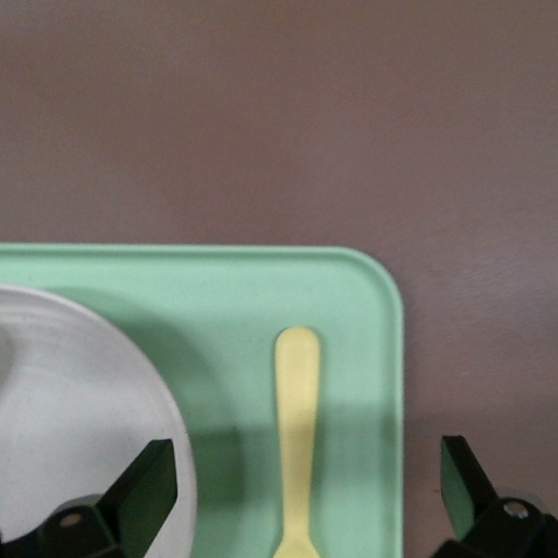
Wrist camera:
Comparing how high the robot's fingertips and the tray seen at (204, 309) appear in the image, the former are lower.
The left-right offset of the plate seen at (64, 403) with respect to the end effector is 12.7 cm to the left.
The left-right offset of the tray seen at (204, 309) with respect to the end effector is 5.8 cm to the left.
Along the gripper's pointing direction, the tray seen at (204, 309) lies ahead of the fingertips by 7.6 cm.
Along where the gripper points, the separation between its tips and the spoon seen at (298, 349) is 6.9 cm.
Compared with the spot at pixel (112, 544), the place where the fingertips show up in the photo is higher.
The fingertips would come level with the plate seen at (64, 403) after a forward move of 6.3 cm.
